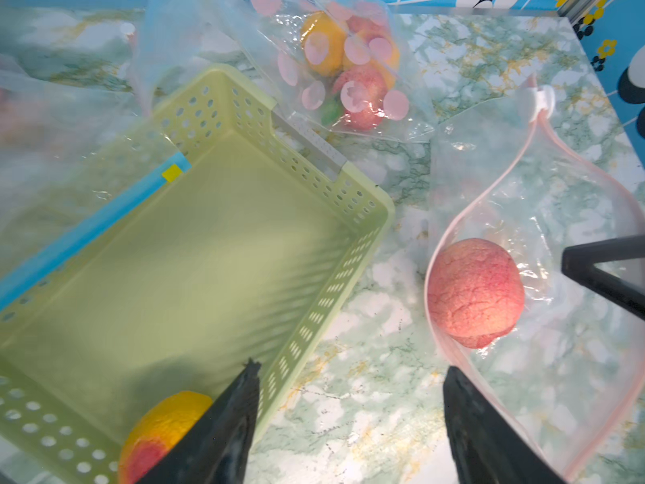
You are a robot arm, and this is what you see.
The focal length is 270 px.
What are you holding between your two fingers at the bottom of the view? Nothing.
quick q: the blue zipper at (x=73, y=234) farther from cam than the point at (x=316, y=217)? (Y/N) N
What is the true 3D distance from the pink peach at (x=476, y=291) to the blue zipper at (x=73, y=234), in mm? 327
Could you check if the pink peach at (x=476, y=291) is closer to the camera than 500 millimetres? (Y/N) Y
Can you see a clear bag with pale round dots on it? Yes, there is a clear bag with pale pinkish dots near the top of the view.
What's the depth of the point at (x=53, y=94) in this frame, in mm? 304
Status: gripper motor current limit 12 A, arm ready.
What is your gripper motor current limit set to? My gripper motor current limit is set to 12 A.
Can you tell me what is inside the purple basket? The basket is light green, not purple, and it has a yellow and red fruit in it.
